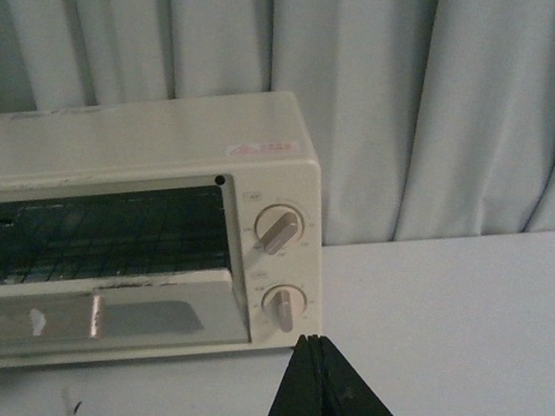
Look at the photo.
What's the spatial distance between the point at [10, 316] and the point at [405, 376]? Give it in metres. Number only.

0.325

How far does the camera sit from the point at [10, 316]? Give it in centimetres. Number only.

27.5

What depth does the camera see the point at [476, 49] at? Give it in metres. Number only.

0.485

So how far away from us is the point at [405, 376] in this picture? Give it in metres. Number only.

0.426

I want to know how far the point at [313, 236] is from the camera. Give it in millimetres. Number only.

364

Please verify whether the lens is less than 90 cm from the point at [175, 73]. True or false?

true

